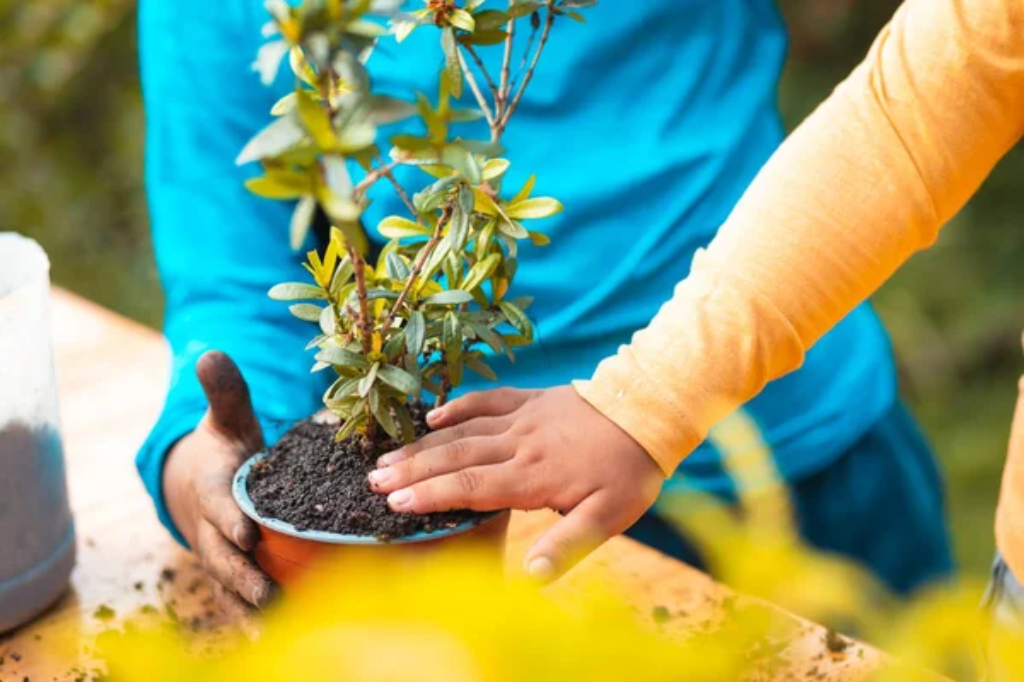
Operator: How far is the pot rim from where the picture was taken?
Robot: about 70.2 centimeters
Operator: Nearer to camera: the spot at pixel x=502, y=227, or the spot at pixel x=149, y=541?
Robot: the spot at pixel x=502, y=227
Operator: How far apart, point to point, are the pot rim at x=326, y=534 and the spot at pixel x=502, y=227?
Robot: about 15.8 centimeters
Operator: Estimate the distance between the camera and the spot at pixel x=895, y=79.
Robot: about 75.5 centimeters
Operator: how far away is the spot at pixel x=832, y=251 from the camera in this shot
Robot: about 75.5 centimeters
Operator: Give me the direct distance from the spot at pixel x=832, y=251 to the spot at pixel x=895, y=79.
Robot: about 8.7 centimeters
